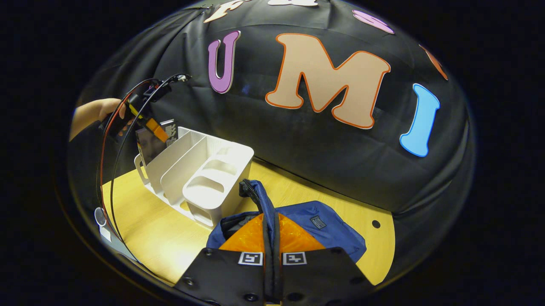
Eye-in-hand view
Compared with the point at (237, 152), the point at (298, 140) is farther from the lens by 96 millimeters.
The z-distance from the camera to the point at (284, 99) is 405 millimeters.
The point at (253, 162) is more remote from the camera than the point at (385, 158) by 274 millimeters.
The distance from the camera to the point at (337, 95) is 342 millimeters.
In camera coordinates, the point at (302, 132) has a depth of 464 millimeters.
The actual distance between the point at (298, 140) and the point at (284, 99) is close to 176 millimeters.
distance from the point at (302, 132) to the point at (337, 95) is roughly 189 millimeters
